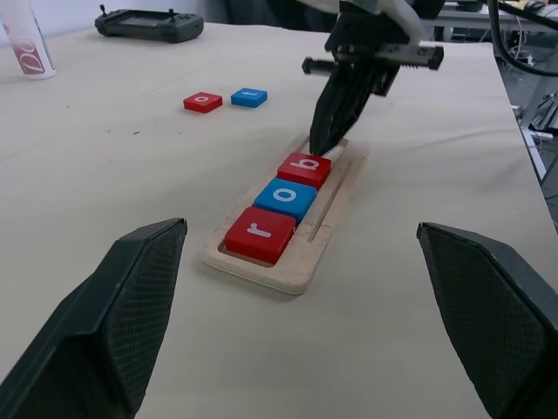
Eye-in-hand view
depth of point (488, 263)
Answer in meters. Reply in plain English. Looking through the camera, point (488, 263) is about 0.070 m away.
How far does point (504, 383) lie from the point of view of this shot in meters? Reply in plain English. From where the picture was taken, point (504, 383) is about 0.065 m away.
If I drew a straight line from point (251, 174) to point (307, 243), how long would it be in meters? Reply in plain English. In the real scene, point (251, 174) and point (307, 243) are separated by 0.097 m, point to point.
